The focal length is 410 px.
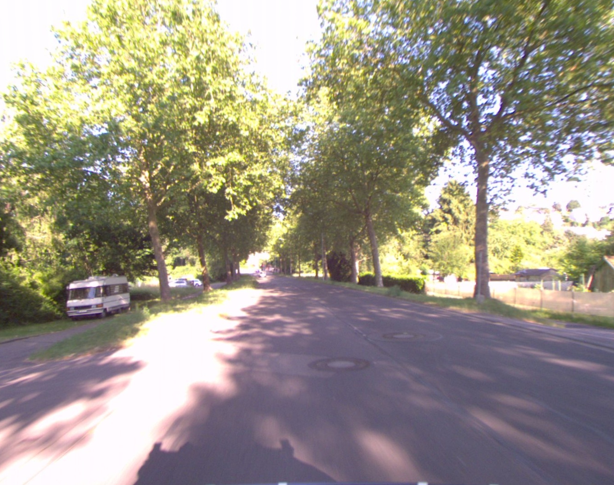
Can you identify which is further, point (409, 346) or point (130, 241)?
point (130, 241)

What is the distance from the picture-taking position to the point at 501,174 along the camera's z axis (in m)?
19.7

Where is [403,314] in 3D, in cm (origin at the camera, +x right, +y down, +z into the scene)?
(319, 247, 1401)

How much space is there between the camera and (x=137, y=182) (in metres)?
23.0

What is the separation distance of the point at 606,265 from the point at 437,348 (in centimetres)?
3062

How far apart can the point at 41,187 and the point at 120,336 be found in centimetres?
1421

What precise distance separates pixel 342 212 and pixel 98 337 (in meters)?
28.4

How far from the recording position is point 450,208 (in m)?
69.2

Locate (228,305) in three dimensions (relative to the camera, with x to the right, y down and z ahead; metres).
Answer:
(-3.62, 2.88, 18.32)

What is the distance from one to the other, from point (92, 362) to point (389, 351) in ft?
21.8

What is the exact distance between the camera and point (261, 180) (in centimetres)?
2327

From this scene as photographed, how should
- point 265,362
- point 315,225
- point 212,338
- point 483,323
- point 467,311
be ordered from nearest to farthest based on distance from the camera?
point 265,362
point 212,338
point 483,323
point 467,311
point 315,225

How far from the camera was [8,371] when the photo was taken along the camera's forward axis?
32.3ft

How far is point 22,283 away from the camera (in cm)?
2332

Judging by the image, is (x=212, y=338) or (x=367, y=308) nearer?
(x=212, y=338)

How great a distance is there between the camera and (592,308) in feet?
64.5

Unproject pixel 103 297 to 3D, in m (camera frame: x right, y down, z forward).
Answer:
(-12.72, 3.46, 24.81)

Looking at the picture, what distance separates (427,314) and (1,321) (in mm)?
22296

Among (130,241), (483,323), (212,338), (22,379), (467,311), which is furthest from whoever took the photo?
(130,241)

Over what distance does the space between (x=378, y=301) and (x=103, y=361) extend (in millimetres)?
13375

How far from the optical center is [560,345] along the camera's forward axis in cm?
821

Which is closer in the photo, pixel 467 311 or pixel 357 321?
pixel 357 321

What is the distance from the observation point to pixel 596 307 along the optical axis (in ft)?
63.9
